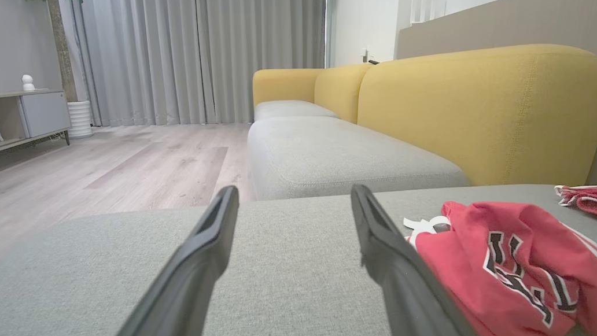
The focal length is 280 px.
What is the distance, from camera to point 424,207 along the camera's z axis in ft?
1.480

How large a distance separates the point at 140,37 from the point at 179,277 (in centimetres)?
409.7

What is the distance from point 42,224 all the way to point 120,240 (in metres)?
1.170

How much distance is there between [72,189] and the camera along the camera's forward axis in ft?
4.979

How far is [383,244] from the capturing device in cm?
7.7

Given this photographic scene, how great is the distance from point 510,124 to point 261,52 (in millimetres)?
3361

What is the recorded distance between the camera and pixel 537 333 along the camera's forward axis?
193 mm

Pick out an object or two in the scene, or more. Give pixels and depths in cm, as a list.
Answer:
- wall [500,21]: 111.1 cm
- pale wood floor [125,170]: 183.5 cm

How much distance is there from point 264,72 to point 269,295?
2.973 metres

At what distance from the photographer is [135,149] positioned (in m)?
2.377

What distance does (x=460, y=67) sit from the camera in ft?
3.030

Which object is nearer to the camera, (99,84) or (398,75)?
(398,75)

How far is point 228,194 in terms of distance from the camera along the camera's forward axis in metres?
0.097

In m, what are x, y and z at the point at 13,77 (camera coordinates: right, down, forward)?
(-2.493, -0.793, 2.315)

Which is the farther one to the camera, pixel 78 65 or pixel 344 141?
pixel 78 65

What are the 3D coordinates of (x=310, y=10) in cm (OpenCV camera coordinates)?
(15.7, -201.1, 359.2)

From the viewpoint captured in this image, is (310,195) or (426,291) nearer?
(426,291)

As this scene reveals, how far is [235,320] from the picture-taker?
240 millimetres
